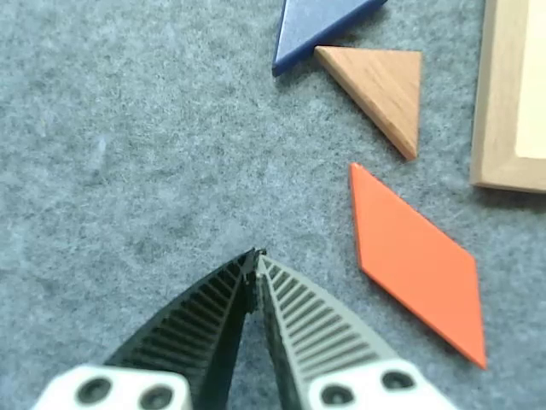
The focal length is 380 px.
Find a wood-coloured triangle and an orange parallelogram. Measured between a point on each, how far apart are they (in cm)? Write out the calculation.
Wood-coloured triangle: at (380, 85), depth ≈ 12.4 cm
Orange parallelogram: at (417, 263), depth ≈ 12.0 cm
Difference across the image ≈ 5.7 cm
Depth difference = 12.4 - 12.0 = 0.4 cm
Total distance = √(difference across the image² + depth difference²) = √(5.7² + 0.4²) = 5.7 cm
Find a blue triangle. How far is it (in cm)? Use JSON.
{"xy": [316, 21], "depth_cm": 12.5}
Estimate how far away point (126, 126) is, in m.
0.14
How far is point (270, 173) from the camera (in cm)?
13.3
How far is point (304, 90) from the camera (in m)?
0.13
